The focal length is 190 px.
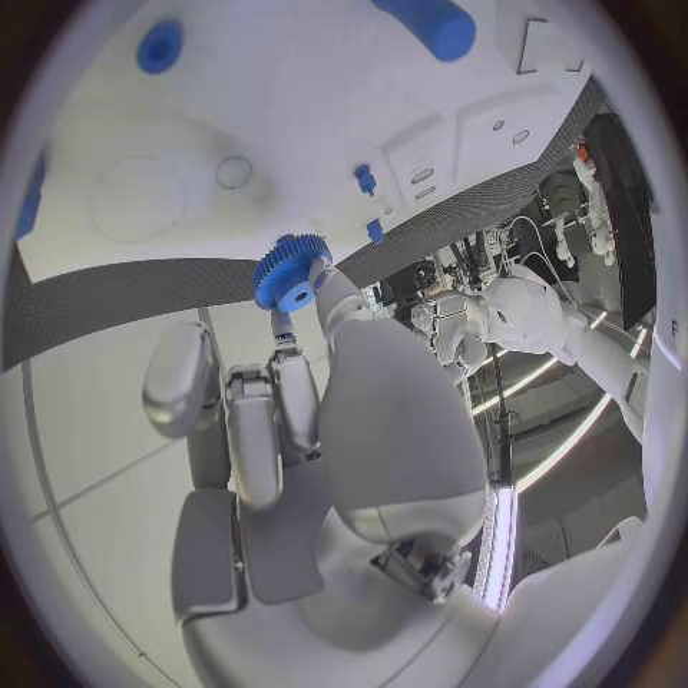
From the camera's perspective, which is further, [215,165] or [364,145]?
[364,145]

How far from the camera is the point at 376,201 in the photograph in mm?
198

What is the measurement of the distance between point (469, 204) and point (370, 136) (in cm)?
29.0

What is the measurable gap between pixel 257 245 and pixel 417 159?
17.6 cm

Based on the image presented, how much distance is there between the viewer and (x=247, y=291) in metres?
0.310

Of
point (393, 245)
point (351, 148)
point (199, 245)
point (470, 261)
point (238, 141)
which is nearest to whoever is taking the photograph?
point (238, 141)

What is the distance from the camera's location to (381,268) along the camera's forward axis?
1.827 ft

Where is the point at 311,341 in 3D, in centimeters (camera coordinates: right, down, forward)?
(-17.8, -1.3, 133.8)

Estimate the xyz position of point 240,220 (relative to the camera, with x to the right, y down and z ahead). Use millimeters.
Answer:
(-83, -85, 141)

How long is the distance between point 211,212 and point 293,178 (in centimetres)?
6.6

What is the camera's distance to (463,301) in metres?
0.231

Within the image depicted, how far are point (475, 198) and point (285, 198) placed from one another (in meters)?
0.325

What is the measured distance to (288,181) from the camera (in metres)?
0.126

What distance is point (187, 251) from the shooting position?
0.140 m

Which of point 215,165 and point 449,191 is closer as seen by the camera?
point 215,165

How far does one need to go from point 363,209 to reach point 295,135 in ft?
0.441

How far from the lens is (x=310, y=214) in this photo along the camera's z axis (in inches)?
7.07

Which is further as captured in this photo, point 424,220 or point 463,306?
point 424,220

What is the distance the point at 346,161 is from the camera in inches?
5.01

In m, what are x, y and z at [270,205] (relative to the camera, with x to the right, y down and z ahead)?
(-0.057, -0.094, 0.143)

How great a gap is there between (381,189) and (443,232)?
327 millimetres

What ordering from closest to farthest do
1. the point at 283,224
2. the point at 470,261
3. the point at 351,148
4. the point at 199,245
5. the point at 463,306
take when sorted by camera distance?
the point at 351,148 < the point at 199,245 < the point at 283,224 < the point at 463,306 < the point at 470,261

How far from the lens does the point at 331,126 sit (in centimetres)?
9.3
